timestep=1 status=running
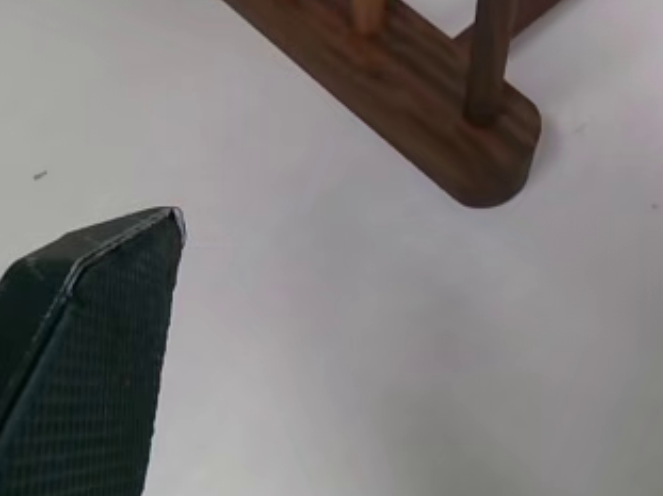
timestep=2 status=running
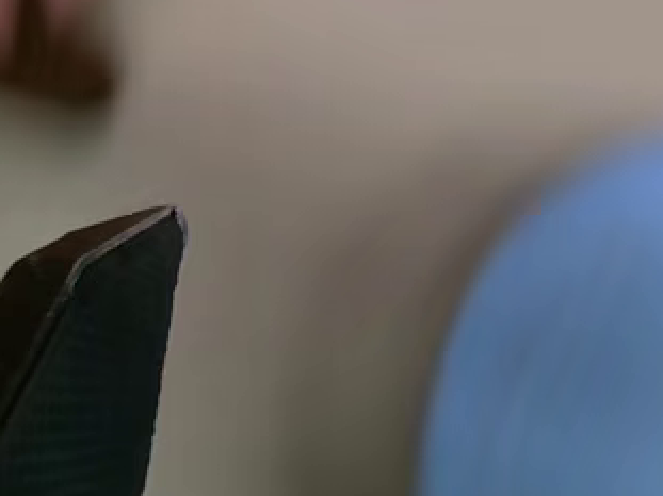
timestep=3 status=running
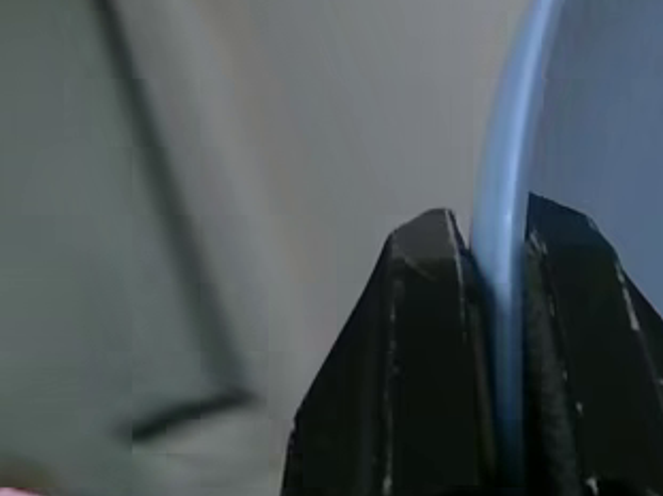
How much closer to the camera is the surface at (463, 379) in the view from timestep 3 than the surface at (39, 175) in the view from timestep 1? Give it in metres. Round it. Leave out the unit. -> 0.14
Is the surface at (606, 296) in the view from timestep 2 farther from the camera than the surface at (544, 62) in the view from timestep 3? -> yes
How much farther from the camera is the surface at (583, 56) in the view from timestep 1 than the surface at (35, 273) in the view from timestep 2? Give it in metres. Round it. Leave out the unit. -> 0.13
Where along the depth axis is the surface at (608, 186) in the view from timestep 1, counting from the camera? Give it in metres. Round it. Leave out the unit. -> 0.19
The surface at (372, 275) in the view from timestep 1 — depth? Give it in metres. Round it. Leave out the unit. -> 0.19
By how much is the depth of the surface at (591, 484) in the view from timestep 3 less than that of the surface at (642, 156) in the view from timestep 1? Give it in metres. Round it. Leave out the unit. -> 0.13
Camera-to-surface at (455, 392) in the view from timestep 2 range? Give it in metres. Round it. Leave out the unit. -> 0.18
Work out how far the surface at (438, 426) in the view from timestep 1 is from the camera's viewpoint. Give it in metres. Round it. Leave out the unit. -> 0.17
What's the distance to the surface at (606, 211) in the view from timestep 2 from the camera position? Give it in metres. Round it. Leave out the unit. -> 0.19
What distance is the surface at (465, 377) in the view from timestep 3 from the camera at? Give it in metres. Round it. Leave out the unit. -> 0.07
